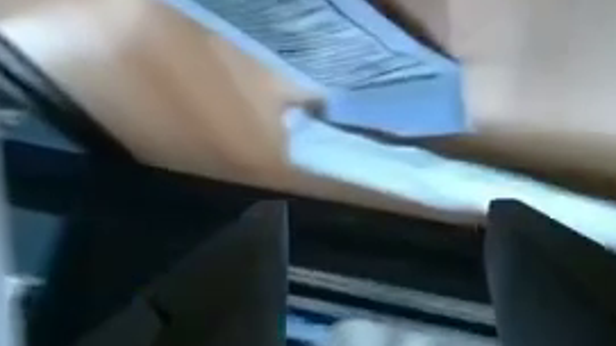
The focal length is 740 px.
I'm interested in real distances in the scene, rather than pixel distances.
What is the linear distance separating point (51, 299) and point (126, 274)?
21 millimetres

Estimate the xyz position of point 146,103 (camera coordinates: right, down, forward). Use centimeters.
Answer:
(-3.5, -1.5, 16.2)

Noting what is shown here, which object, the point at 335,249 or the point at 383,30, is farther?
the point at 335,249

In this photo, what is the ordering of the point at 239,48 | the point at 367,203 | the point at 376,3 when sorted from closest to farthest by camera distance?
the point at 376,3 → the point at 239,48 → the point at 367,203

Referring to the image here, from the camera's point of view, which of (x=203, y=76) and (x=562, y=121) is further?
(x=203, y=76)

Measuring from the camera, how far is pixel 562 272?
0.263 feet

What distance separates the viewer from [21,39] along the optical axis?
0.483 ft

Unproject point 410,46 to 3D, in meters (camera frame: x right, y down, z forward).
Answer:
(0.015, -0.019, 0.107)

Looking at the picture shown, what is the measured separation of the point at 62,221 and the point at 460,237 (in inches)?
4.44

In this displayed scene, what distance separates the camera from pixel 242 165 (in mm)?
186

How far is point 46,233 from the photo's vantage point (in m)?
0.215

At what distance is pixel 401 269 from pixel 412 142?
64 millimetres

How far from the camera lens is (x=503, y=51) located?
0.102 metres

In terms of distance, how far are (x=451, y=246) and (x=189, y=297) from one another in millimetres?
127

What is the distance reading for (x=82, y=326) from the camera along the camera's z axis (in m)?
0.204

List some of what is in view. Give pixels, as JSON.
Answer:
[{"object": "plain white wrapper", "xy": [498, 183]}]

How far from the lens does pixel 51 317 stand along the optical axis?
8.08 inches

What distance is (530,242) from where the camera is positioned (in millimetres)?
88
